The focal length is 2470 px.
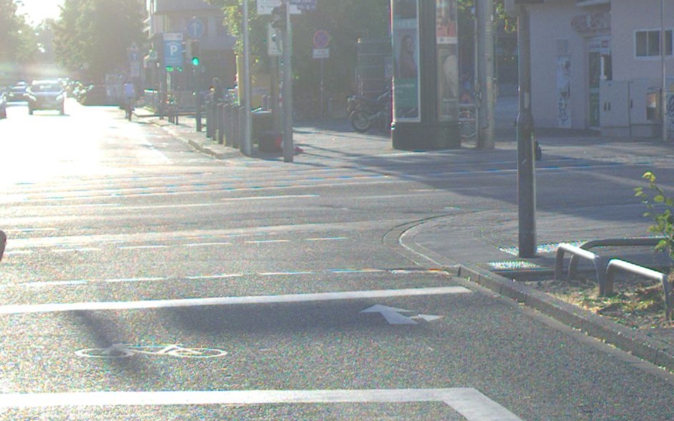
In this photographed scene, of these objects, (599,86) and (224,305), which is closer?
(224,305)

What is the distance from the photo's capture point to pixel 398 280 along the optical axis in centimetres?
2014

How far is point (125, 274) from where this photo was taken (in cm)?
2086

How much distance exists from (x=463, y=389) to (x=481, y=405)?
0.68 m

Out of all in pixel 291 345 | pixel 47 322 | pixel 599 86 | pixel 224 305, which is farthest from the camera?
pixel 599 86

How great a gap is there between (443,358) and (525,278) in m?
5.56

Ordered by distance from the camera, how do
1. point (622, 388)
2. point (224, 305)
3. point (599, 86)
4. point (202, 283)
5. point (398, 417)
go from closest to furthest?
point (398, 417) < point (622, 388) < point (224, 305) < point (202, 283) < point (599, 86)

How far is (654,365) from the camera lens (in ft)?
46.3

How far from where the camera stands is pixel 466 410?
12.0 meters

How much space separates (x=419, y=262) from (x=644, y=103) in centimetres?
3609

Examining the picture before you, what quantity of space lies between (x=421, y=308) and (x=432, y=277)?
2986mm

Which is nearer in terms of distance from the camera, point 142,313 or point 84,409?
point 84,409

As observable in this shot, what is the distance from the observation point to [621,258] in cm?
2122

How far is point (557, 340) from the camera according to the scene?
50.8 feet

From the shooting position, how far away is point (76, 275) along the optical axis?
20861mm

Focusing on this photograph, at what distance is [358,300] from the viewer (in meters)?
18.4

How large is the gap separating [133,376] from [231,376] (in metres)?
0.55

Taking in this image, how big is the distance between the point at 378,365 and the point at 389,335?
1.84 meters

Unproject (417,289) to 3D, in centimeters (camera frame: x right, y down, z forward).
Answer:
(63, 62, 1937)

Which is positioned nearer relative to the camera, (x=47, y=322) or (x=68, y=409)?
(x=68, y=409)

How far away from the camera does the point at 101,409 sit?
12095mm

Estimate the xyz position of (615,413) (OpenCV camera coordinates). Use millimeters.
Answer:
(1350, 976, 11950)

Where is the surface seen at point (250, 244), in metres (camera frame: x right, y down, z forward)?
(-0.86, 0.34, 24.68)
